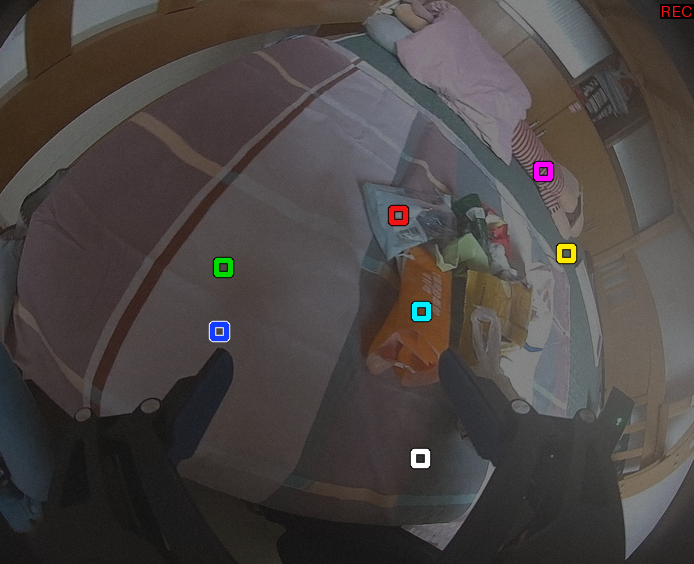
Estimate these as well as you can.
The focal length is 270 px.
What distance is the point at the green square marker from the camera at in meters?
0.185 meters or so.
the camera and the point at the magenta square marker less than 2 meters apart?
Yes
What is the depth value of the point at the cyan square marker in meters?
Maybe 0.218 meters.
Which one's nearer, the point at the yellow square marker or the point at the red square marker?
The point at the red square marker, I think.
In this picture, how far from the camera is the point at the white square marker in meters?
Somewhere near 0.223 meters.
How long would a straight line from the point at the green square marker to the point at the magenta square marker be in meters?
roughly 1.202 meters
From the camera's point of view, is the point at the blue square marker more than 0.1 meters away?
Yes
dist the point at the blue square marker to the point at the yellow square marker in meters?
Around 1.273 meters, point to point.
